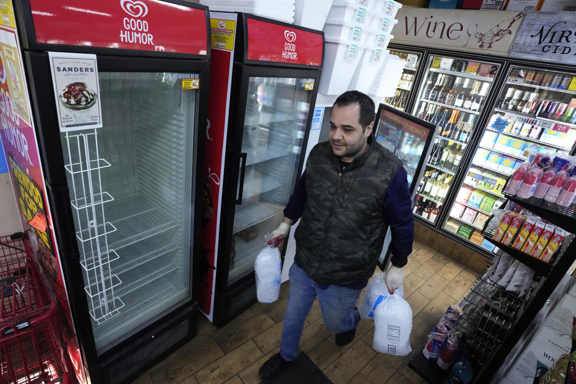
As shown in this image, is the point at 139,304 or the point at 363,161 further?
the point at 139,304

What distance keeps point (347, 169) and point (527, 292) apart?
1.50 meters

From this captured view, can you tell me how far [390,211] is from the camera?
1654 mm

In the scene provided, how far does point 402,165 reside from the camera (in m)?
1.65

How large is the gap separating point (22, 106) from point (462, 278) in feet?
13.3

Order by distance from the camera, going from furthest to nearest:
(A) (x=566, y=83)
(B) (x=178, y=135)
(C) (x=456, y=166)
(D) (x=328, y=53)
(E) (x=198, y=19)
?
(C) (x=456, y=166), (A) (x=566, y=83), (D) (x=328, y=53), (B) (x=178, y=135), (E) (x=198, y=19)

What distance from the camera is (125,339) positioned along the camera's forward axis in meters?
1.87

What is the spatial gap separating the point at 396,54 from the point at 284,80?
3.10m

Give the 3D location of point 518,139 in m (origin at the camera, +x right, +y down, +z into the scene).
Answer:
(2.81, -0.64, 3.70)

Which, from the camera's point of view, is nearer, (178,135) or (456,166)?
(178,135)

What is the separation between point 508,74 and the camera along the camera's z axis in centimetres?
329

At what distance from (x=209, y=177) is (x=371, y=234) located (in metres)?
1.06

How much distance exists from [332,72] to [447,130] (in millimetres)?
2732

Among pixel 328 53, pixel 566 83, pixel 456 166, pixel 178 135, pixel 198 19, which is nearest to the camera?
pixel 198 19

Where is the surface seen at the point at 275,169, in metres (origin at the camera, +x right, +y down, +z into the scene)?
(-0.10, -0.19, 2.61)

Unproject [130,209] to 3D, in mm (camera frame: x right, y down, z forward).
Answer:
(-1096, 125, 2244)

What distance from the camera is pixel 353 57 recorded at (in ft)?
7.41

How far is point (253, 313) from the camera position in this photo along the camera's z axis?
8.85ft

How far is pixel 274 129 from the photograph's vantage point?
2.48m

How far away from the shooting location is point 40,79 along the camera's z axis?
1.08 meters

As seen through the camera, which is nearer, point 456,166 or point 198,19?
point 198,19

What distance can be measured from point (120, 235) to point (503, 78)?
3.93 meters

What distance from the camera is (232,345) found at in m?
2.39
